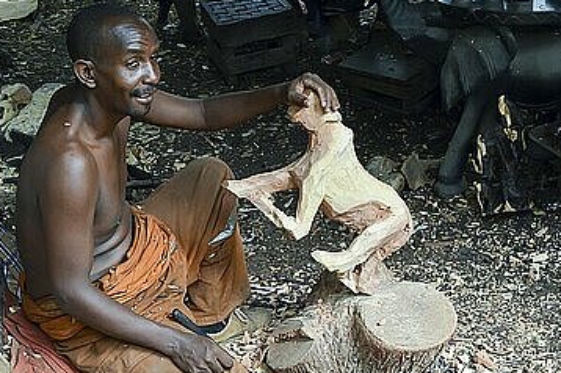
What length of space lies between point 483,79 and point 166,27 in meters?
3.48

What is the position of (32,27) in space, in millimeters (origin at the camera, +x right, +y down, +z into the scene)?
(-1983, -1273, 7721)

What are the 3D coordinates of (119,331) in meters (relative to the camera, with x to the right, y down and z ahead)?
(-0.49, 0.44, 2.98)

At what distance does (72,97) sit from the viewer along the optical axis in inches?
121

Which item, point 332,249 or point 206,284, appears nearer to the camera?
point 206,284

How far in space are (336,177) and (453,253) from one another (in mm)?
1340

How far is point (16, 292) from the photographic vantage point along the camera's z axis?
3.61m

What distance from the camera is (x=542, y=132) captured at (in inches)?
185

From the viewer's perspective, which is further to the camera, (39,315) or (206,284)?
(206,284)

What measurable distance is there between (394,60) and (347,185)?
2511mm

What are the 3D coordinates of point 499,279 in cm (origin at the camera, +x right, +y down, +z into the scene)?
(99, 42, 430)

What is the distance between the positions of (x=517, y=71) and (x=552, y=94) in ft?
0.84

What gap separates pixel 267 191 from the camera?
3.39 meters

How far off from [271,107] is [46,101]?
3.03m

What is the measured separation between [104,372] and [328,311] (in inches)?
33.0

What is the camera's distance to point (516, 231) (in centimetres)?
464

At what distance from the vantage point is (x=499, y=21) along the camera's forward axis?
4706mm

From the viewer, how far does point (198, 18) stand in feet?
25.0

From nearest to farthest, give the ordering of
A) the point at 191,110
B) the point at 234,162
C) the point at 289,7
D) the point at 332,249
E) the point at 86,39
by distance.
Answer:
the point at 86,39
the point at 191,110
the point at 332,249
the point at 234,162
the point at 289,7

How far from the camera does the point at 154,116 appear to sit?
3516 mm

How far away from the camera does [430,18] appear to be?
5.55 meters

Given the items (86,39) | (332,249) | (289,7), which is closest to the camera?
(86,39)

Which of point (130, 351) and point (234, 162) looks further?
point (234, 162)
